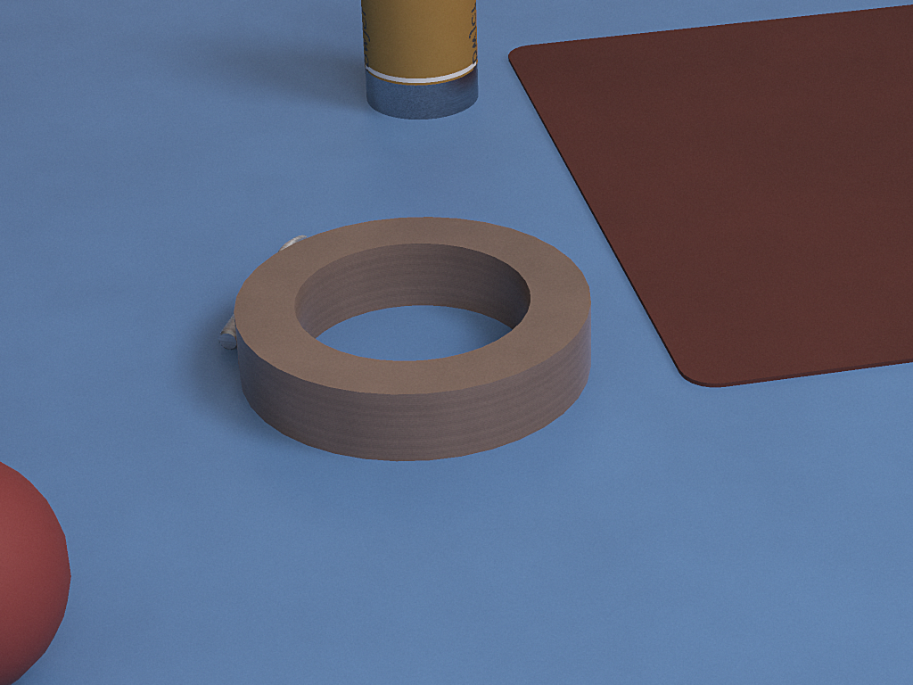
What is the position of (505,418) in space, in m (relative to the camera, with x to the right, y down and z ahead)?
(0.015, 0.023, 0.659)

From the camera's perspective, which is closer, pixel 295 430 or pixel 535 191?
pixel 295 430

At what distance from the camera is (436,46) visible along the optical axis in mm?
853

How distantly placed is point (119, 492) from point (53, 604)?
0.332 ft

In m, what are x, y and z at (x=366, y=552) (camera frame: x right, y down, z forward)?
(-0.026, 0.060, 0.619)

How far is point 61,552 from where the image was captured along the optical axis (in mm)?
555

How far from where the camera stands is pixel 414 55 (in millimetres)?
854

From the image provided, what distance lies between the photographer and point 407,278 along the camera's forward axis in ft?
2.408

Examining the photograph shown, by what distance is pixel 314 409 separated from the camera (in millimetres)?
658

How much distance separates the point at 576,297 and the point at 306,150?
0.192 m

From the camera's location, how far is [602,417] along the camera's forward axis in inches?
26.60

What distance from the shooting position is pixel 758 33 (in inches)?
36.59

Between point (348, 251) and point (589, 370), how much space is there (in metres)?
0.092

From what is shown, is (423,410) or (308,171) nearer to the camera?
(423,410)

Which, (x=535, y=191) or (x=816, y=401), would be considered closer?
(x=816, y=401)

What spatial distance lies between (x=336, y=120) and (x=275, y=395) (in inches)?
8.97

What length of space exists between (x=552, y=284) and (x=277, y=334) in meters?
0.091

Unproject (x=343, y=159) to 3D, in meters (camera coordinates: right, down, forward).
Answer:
(-0.044, -0.071, 0.839)

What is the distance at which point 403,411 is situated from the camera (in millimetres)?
649

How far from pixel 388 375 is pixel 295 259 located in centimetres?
8.2

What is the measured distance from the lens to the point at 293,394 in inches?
26.01
